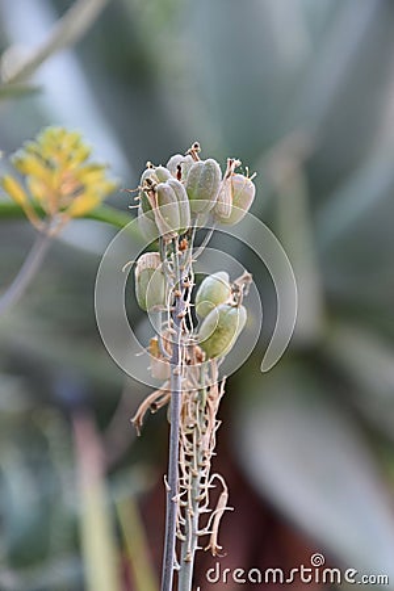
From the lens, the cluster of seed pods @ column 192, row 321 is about 0.495 meters away.
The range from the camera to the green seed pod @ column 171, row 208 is 0.456 meters.
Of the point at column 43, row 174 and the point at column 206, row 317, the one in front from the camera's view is the point at column 206, row 317.
